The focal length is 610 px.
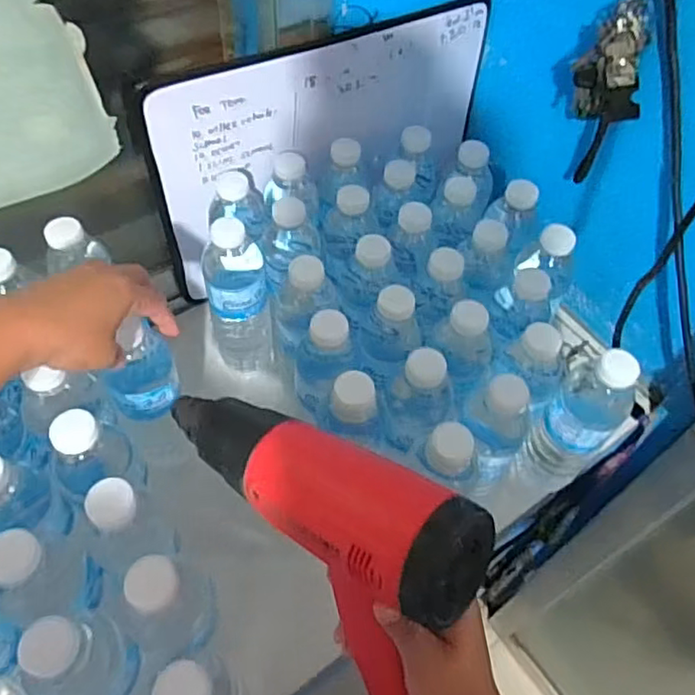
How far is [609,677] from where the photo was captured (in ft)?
4.201

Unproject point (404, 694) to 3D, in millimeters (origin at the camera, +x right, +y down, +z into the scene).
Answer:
(35, 212, 384)

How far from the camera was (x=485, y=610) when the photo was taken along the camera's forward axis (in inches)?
55.68

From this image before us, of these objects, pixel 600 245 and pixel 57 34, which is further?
pixel 600 245

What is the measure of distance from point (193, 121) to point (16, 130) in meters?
0.148

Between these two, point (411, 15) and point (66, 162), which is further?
point (411, 15)

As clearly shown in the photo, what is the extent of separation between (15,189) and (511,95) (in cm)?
52.8

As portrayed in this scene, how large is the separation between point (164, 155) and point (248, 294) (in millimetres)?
153

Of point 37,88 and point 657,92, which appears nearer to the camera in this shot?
point 37,88

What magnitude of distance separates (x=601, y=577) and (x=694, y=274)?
0.945 metres

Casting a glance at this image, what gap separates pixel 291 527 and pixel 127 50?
64.6cm

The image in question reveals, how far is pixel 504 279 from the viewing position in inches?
23.31

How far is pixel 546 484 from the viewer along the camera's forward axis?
0.648 metres

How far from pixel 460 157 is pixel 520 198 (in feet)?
0.269

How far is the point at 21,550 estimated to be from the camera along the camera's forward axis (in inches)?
15.66

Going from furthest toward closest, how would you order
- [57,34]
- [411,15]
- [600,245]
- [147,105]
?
[600,245], [411,15], [147,105], [57,34]

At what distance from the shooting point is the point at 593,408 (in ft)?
1.716

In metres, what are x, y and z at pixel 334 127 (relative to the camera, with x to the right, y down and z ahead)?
(-0.014, -0.238, 0.650)

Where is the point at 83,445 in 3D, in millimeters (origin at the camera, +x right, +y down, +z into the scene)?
(-187, 69, 439)

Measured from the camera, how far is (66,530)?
1.558ft

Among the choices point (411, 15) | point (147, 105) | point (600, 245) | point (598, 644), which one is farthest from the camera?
point (598, 644)

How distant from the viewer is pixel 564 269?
0.582 metres

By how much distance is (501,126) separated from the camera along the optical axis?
0.723 meters
